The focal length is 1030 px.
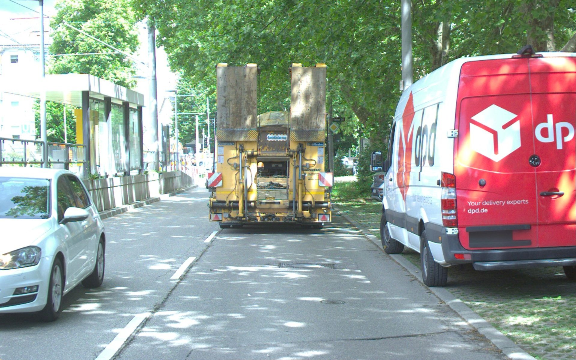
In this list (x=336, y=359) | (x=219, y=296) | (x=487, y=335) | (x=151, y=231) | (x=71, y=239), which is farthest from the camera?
(x=151, y=231)

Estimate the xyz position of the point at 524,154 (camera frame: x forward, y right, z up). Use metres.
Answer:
(10.69, 2.48, 0.22)

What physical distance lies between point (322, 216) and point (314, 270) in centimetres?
641

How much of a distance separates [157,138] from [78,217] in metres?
31.3

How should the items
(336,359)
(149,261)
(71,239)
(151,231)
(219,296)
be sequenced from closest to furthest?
1. (336,359)
2. (71,239)
3. (219,296)
4. (149,261)
5. (151,231)

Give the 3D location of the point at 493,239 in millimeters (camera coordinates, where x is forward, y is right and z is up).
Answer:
(10788, 2178, -655)

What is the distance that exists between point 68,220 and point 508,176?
455 centimetres

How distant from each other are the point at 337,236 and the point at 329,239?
0.96m

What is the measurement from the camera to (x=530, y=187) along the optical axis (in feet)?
34.9

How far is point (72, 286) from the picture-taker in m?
10.2

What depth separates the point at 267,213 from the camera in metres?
20.8

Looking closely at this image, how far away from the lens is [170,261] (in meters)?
15.7

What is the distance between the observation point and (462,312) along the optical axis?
1041 centimetres

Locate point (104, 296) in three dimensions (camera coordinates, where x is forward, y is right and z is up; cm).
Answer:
(1171, -207, -136)

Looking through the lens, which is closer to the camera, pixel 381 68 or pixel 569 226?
pixel 569 226

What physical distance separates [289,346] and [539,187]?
11.6 ft

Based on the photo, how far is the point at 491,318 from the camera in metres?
9.83

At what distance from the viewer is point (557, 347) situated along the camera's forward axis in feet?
27.3

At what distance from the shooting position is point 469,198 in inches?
422

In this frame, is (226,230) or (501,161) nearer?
(501,161)

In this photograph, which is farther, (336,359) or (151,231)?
(151,231)

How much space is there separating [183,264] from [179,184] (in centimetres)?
3135

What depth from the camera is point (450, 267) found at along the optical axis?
11.5 m
